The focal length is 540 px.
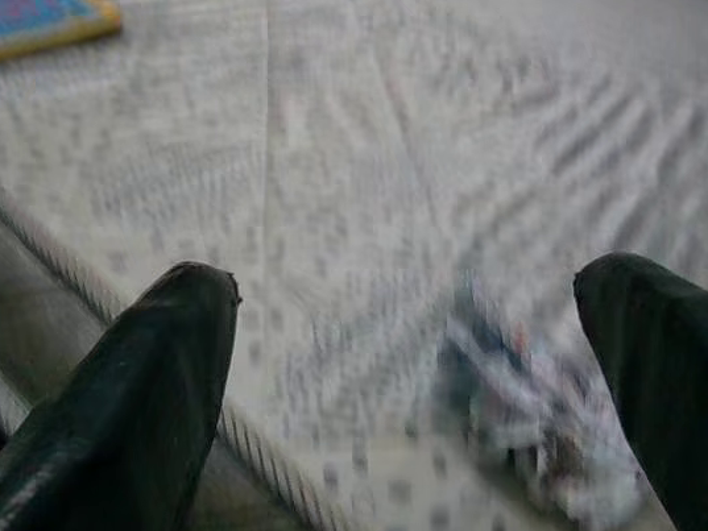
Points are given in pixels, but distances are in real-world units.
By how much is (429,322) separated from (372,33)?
0.393 meters

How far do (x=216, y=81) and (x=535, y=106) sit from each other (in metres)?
0.279

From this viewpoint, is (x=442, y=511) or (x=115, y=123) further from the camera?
(x=115, y=123)

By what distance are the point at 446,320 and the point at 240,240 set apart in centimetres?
11.0

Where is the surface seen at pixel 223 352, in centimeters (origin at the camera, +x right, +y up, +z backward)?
(-2.3, -1.5, -9.7)

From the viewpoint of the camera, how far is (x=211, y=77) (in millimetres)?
405

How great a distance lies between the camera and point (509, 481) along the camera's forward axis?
0.202 meters

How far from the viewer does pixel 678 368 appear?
7.2 centimetres

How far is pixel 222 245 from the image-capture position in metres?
0.269

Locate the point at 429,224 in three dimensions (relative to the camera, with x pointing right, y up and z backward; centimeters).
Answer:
(4.4, 2.4, -31.2)

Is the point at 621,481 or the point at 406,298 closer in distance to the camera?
the point at 621,481

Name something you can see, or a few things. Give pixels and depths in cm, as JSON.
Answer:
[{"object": "crumpled wrapper", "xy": [537, 426], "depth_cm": 19.1}]

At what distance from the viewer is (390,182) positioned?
0.338 meters

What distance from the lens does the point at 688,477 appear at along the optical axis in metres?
0.071

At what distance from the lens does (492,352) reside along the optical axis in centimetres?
21.7

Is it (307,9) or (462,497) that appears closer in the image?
(462,497)

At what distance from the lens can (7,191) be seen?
0.901 feet

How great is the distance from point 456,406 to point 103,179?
0.717 ft
